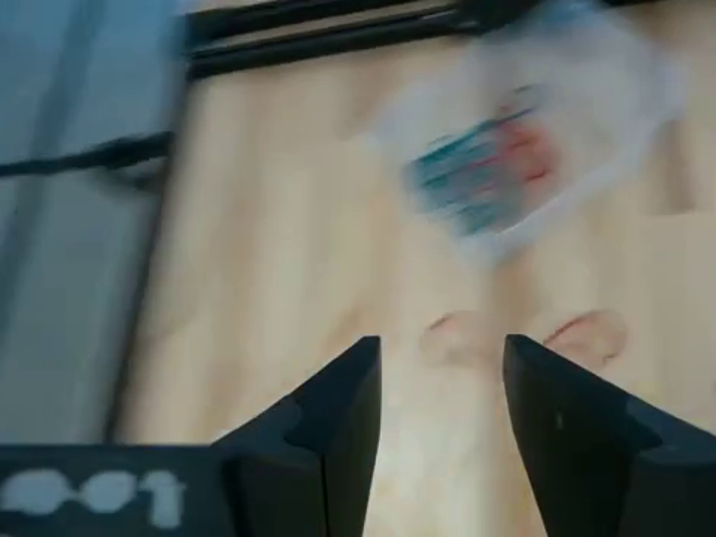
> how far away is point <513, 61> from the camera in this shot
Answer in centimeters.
43.8 centimeters
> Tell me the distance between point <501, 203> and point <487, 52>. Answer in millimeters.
161 millimeters
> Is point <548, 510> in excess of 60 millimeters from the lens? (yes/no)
yes
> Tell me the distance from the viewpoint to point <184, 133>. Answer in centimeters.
54.4 centimeters
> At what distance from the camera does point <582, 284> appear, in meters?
0.355 meters
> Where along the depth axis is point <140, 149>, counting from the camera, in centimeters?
51.3 centimeters
